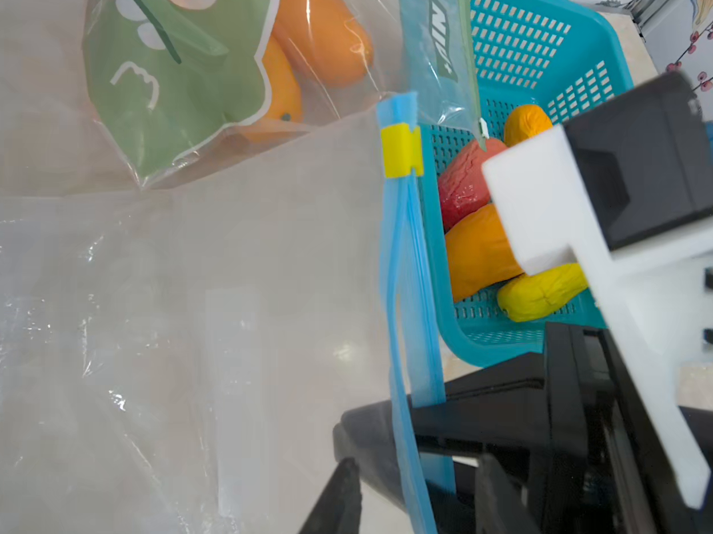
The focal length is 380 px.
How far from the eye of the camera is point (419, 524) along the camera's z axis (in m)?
0.115

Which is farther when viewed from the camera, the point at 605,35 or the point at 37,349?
the point at 605,35

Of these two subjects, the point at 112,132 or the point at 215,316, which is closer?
the point at 112,132

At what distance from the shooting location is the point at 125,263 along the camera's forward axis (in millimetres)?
310

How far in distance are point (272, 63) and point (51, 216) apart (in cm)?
18.7

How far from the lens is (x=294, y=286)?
1.083 ft

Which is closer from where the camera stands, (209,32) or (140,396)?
(209,32)

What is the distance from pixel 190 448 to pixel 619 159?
0.989 feet

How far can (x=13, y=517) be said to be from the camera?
0.852ft

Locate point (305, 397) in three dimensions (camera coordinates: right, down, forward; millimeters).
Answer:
(-36, 94, 308)

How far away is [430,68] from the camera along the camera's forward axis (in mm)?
268

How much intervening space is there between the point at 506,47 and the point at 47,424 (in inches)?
19.68

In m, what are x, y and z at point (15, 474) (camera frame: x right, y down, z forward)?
(-0.196, 0.115, 0.265)

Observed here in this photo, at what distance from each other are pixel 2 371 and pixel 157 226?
12.0 centimetres

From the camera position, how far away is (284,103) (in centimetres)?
28.5

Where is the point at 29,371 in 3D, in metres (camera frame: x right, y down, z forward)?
(-0.201, 0.062, 0.281)

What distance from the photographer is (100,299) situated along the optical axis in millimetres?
301

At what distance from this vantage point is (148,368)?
0.294 m

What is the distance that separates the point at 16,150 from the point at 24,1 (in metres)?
0.126

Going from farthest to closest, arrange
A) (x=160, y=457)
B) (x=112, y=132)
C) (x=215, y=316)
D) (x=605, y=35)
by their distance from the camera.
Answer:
(x=605, y=35)
(x=215, y=316)
(x=160, y=457)
(x=112, y=132)

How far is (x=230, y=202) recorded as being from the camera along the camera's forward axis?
33.9 centimetres

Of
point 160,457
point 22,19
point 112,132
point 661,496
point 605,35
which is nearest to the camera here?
point 661,496

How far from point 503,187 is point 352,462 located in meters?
0.069
